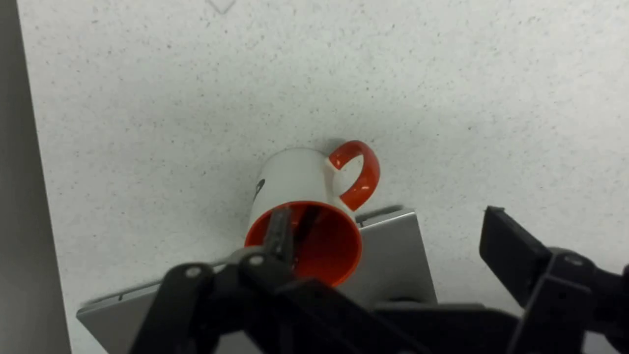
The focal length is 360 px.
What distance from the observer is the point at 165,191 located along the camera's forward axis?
1.108ft

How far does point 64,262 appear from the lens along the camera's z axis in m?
0.366

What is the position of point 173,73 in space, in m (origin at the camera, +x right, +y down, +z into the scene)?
(-0.116, -0.085, 0.293)

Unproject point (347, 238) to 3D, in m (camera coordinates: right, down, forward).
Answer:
(0.023, 0.045, 0.275)

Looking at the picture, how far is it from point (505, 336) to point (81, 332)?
0.466 metres

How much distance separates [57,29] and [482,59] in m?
0.337

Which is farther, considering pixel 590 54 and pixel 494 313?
pixel 590 54

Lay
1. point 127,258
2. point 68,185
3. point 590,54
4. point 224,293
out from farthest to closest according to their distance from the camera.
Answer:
1. point 127,258
2. point 68,185
3. point 590,54
4. point 224,293

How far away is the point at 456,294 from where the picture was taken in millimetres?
416

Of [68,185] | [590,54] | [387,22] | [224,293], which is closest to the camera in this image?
[224,293]

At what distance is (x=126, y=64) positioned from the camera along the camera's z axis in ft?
0.942

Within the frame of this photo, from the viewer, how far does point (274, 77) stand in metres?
0.299

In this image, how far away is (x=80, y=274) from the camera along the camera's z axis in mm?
373

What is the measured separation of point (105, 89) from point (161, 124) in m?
0.049

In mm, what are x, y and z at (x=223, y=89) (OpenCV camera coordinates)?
(-77, -75, 300)

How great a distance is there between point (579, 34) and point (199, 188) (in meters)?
0.353

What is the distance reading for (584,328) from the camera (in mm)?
81

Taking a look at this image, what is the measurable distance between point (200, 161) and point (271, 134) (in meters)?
0.070

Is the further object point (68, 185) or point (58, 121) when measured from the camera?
point (68, 185)

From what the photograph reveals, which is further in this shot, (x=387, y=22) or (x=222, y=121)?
(x=222, y=121)

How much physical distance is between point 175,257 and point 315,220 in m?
0.165

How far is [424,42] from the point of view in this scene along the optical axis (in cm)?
29.4

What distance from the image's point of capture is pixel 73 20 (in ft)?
0.891
